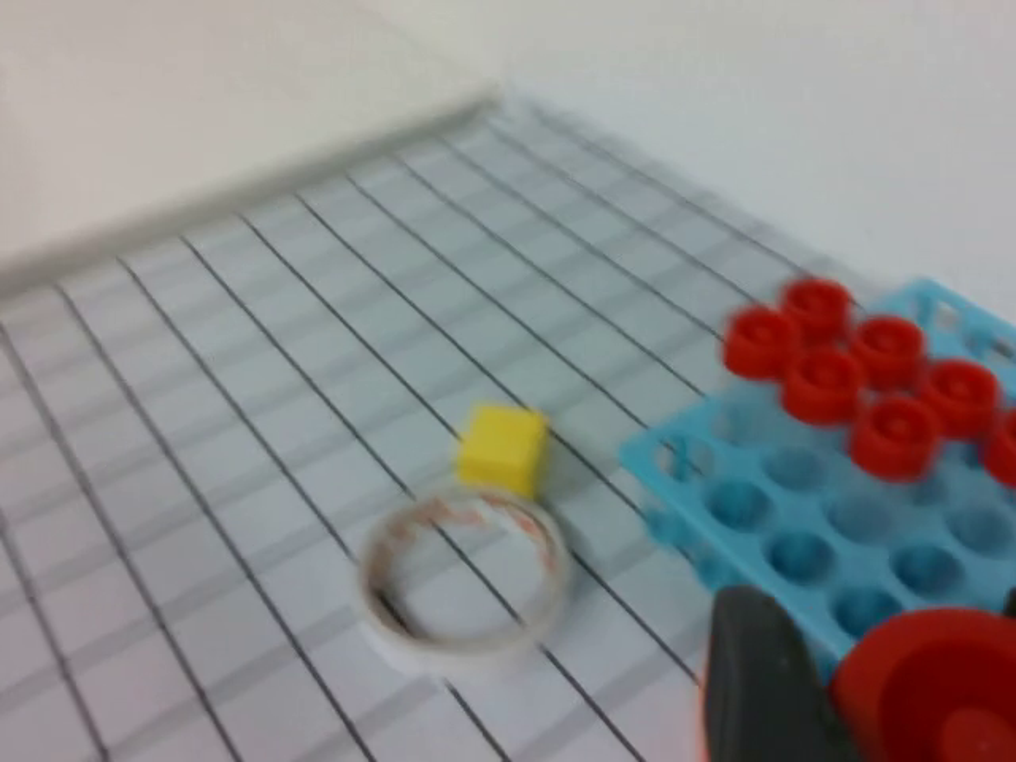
**Would a sleeve tailored to the tape roll seen at column 418, row 654 be too loose on the cap seen at column 823, row 381?**
yes

**If the robot exchanged the positions of the cap seen at column 823, row 381 and the tape roll seen at column 418, row 654, would the cap seen at column 823, row 381 appear on the right or left of the tape roll seen at column 418, row 654?**
left

**A slot cut to match the width of the cap seen at column 823, row 381 is used for the tape roll seen at column 418, row 654. Is the slot too wide or too narrow for it?**
too narrow

**If the tape roll seen at column 418, row 654 is handed over to where the cap seen at column 823, row 381 sits, which way does it travel in the image, left or right?**
right

